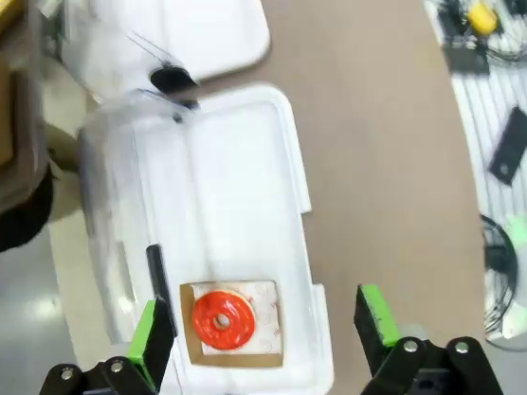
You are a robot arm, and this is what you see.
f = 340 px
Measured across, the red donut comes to 9 centimetres.
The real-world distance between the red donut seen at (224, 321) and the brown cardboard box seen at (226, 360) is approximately 6 centimetres.
